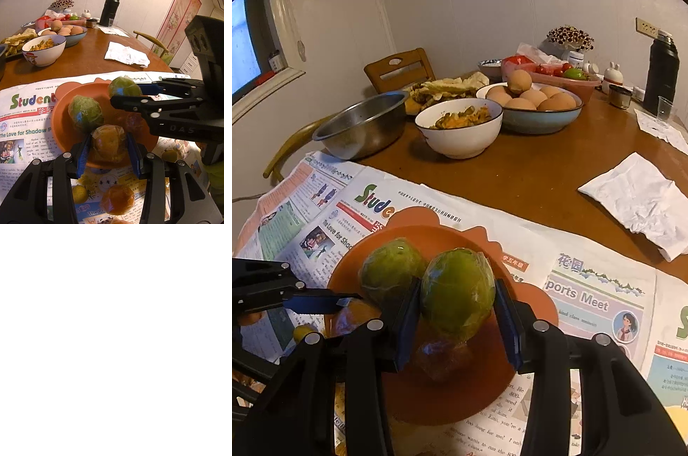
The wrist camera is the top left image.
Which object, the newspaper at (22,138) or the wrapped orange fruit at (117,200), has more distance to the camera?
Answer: The newspaper.
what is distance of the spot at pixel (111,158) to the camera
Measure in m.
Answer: 0.10 m.
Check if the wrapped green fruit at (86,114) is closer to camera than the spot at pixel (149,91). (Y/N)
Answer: Y.
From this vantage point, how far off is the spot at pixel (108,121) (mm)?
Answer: 161 mm.
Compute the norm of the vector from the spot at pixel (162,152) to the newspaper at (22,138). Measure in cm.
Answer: 23 cm.
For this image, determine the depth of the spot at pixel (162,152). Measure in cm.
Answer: 16 cm.
